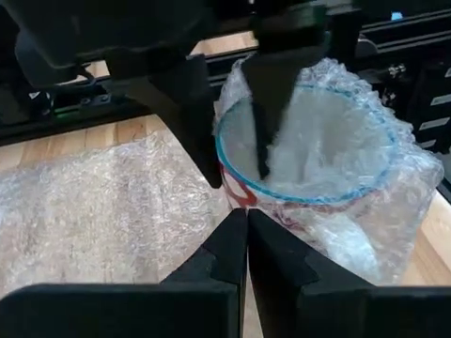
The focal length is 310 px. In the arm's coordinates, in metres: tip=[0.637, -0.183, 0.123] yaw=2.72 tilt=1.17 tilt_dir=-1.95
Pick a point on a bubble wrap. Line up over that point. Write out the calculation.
Bubble wrap: at (101, 216)
Where the gripper would land: (256, 337)
Error right in the picture: about -0.126 m
Error up in the picture: about 0.097 m
Picture right, in the arm's axes = (cos(yaw), sin(yaw)) = (cos(2.72), sin(2.72)) = (-0.912, 0.409)
Picture up, in the arm's axes = (-sin(yaw), cos(yaw)) = (-0.409, -0.912)
Move = error right * picture right + error up * picture up = -0.126 * (-0.912, 0.409) + 0.097 * (-0.409, -0.912) = (0.075, -0.140) m
New position = tip + move = (0.637, -0.183) + (0.075, -0.140) = (0.712, -0.323) m
Distance to move = sqrt(0.075^2 + (-0.140)^2) = 0.159 m
Lined up before moving (within 0.02 m)? 0.159 >= 0.02, so no
